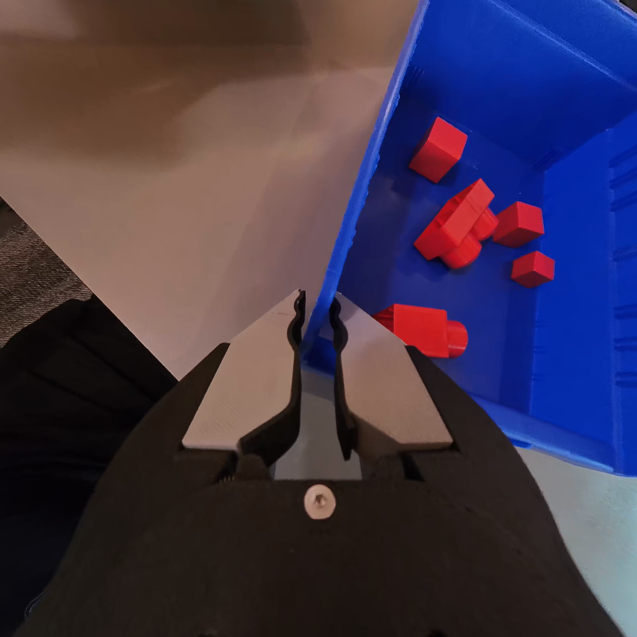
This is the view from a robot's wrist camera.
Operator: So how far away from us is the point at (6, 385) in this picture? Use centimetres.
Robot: I'd say 27.2cm.
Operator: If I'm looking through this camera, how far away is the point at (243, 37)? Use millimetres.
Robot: Roughly 230mm.
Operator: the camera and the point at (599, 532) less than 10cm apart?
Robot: No
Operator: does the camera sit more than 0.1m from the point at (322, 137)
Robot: Yes
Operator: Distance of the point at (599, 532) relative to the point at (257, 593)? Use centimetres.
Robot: Just about 29.7cm.
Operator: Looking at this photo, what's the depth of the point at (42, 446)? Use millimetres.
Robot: 246mm.
